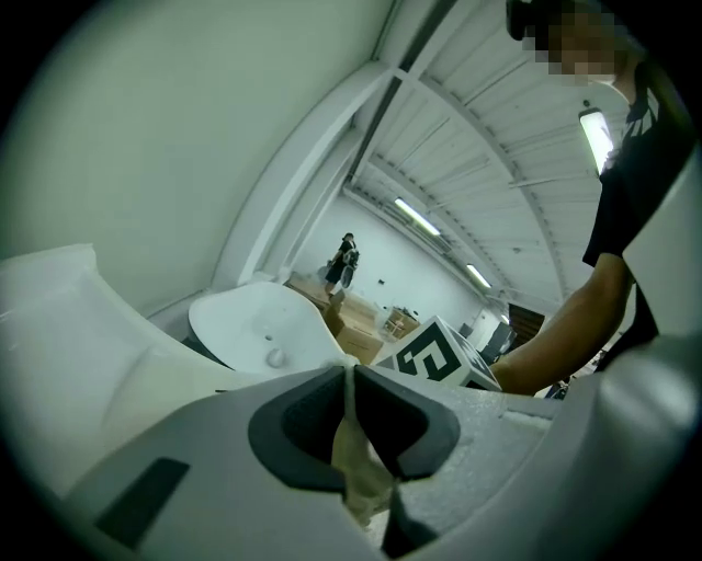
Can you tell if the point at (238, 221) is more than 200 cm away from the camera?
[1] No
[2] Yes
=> [1] No
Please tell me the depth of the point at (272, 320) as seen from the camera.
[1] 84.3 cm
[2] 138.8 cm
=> [2] 138.8 cm
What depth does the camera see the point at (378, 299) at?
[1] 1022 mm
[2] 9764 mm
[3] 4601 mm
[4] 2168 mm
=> [3] 4601 mm
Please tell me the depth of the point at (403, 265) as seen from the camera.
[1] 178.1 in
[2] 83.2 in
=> [1] 178.1 in
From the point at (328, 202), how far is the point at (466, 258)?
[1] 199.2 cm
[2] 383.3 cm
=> [2] 383.3 cm
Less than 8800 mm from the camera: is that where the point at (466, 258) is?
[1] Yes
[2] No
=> [1] Yes
